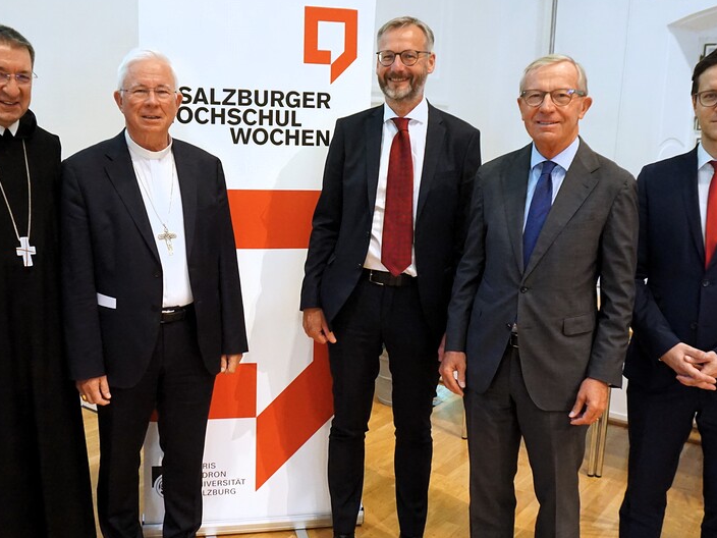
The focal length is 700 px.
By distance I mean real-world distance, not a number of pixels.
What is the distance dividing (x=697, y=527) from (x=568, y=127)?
2060 mm

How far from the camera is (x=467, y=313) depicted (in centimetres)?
215

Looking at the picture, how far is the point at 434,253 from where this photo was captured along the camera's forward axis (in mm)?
2273

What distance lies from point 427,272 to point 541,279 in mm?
413

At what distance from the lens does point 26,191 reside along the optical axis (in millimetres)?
1992

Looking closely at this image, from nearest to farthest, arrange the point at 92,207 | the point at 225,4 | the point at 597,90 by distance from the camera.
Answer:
the point at 92,207, the point at 225,4, the point at 597,90

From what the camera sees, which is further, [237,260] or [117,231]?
[237,260]

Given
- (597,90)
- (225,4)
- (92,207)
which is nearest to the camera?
(92,207)

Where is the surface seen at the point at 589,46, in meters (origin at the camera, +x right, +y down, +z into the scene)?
(1.48, -1.44, 4.69)

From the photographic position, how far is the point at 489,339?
2047 millimetres

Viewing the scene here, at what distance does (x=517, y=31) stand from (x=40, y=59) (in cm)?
322

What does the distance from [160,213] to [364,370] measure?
0.86 m

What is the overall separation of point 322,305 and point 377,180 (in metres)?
0.46

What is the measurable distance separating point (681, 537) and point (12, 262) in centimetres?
280

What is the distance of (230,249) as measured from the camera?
233 centimetres

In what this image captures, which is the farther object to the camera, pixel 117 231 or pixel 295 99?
pixel 295 99

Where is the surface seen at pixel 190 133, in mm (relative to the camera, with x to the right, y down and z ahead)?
(-604, -485, 2486)

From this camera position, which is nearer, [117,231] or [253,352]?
[117,231]

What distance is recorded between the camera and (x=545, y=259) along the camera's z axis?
1.96 metres

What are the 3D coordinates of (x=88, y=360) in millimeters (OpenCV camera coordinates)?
(-821, 276, 2065)

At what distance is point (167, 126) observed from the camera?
216 cm

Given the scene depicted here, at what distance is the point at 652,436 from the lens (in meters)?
2.23

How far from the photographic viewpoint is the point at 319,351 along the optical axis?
2.73 metres
